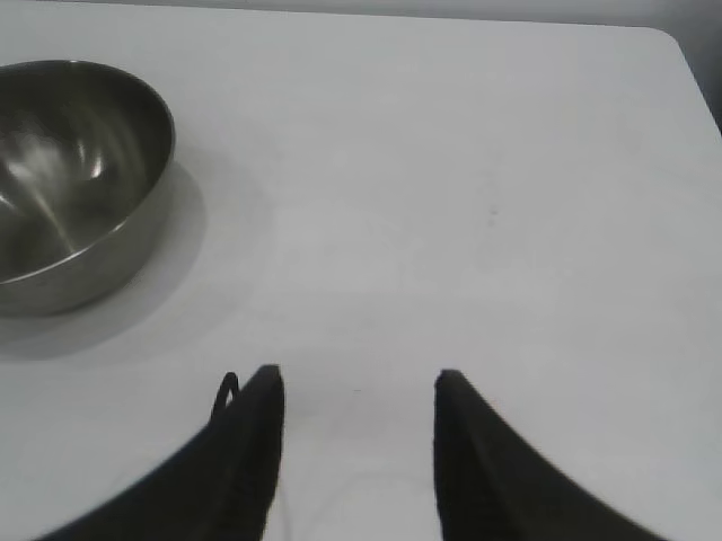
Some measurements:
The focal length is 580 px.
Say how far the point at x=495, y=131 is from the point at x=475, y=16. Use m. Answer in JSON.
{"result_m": 0.200}

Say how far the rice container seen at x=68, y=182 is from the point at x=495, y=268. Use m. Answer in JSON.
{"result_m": 0.309}

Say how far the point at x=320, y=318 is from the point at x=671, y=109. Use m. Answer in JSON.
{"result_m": 0.358}

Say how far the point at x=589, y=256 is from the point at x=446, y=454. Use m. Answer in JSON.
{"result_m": 0.322}

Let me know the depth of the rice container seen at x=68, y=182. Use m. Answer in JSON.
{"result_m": 0.419}

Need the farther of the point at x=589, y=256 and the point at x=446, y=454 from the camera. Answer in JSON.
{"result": "point at x=589, y=256"}

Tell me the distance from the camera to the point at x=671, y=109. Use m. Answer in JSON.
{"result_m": 0.497}

